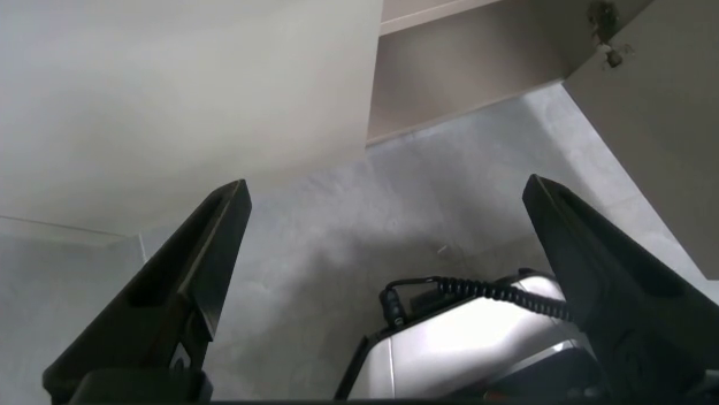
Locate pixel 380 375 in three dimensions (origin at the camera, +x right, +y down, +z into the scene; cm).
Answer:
(2.5, 21.1, 45.2)

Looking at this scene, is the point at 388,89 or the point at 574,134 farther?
the point at 574,134

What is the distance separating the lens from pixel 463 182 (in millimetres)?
716

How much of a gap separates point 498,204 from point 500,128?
0.151 metres

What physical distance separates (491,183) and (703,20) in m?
0.382

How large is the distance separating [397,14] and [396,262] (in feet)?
1.516

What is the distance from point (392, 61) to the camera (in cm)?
57.6

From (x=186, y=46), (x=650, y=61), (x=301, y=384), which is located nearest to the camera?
(x=186, y=46)

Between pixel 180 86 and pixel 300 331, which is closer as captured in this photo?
pixel 180 86

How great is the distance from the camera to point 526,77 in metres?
0.591

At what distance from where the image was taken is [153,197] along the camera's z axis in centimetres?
45.1

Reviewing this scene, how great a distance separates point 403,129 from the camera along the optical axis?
1.845ft

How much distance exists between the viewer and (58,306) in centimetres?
48.0

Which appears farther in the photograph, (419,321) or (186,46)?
(419,321)

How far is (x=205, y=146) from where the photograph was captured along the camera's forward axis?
37.4cm

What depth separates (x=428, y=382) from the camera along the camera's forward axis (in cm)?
46.4

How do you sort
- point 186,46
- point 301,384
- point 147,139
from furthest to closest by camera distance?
point 301,384
point 147,139
point 186,46

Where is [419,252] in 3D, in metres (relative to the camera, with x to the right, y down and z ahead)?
(0.111, 0.093, 0.694)

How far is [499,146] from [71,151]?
0.667 m

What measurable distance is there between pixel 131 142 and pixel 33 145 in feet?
0.210

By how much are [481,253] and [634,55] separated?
1.258 ft

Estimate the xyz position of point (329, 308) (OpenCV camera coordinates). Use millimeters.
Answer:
(-54, 192, 674)

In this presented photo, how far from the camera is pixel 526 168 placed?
0.726 meters
